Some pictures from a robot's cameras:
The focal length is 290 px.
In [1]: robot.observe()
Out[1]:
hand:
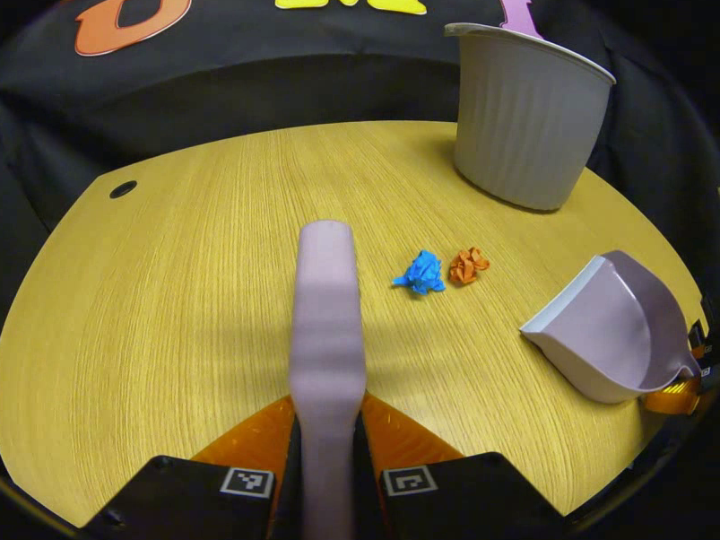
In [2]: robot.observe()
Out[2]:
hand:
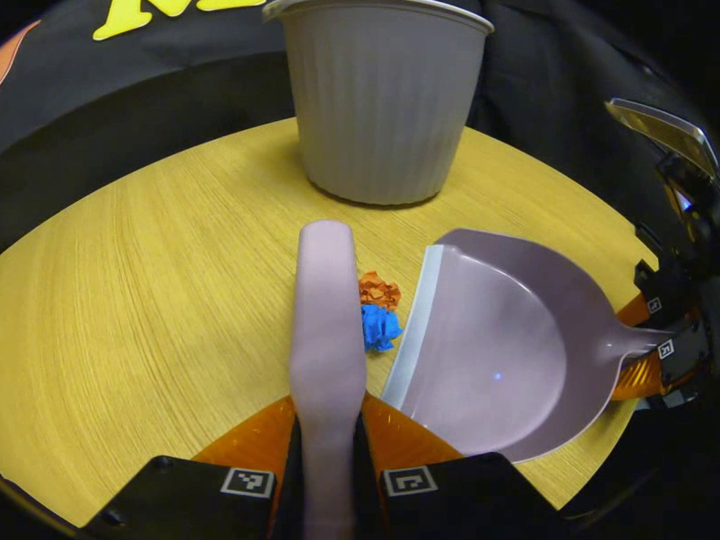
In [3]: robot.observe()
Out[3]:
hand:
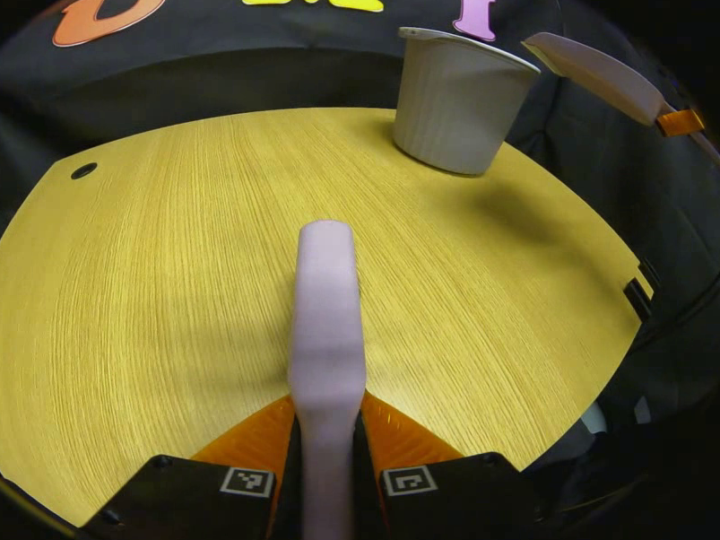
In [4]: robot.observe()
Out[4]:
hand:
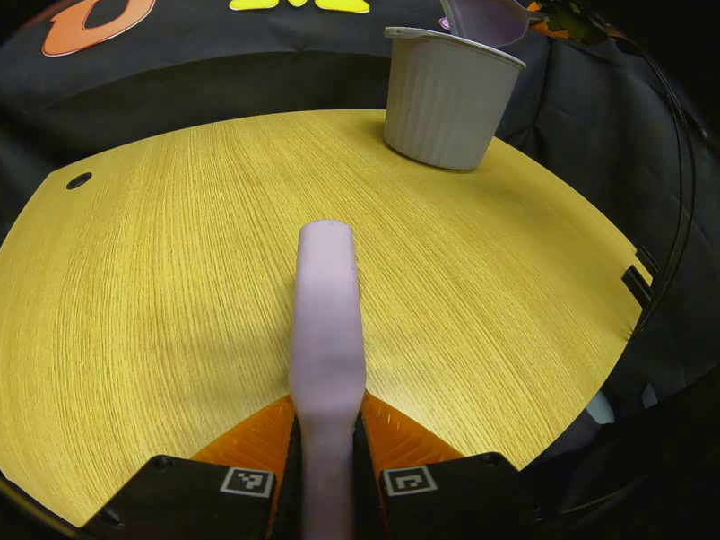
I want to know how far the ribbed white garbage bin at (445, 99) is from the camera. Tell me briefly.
The ribbed white garbage bin at (445, 99) sits about 10.8 in away.
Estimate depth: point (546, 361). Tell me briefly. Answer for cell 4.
The camera is 7.8 in from point (546, 361).
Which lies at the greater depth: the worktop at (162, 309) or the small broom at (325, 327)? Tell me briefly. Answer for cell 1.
The worktop, it's more distant.
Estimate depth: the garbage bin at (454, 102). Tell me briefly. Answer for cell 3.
About 10.8 in from the camera.
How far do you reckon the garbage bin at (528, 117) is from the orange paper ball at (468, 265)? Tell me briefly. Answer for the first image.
approx 7.3 in
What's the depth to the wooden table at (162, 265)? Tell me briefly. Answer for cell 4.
Roughly 8.2 in from the viewpoint.
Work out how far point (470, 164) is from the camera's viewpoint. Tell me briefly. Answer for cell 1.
That's 12.1 in.
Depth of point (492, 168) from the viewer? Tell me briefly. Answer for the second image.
I'd say 14.1 in.
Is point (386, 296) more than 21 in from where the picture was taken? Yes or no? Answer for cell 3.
no
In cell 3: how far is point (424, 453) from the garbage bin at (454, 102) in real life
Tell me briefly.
Estimated: 14.5 in.
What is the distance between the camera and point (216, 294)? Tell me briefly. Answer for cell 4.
7.8 in, roughly.
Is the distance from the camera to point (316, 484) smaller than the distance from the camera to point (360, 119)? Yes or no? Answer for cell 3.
yes
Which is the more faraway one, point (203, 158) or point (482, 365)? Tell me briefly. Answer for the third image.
Point (203, 158), by depth.
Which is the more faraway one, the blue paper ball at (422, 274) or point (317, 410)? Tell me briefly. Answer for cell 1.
That would be the blue paper ball at (422, 274).
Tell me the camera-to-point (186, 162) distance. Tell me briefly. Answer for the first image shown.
Maybe 14.6 in.
